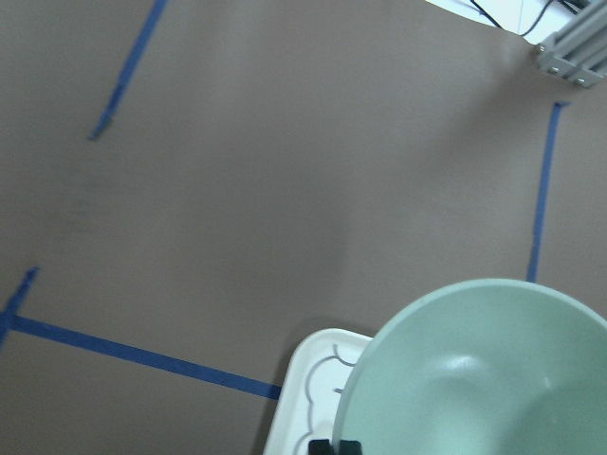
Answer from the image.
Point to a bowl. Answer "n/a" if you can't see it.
485,378
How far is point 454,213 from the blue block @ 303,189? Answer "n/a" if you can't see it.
n/a
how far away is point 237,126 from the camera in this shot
About 376 millimeters from the camera.
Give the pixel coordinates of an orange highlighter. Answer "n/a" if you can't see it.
n/a
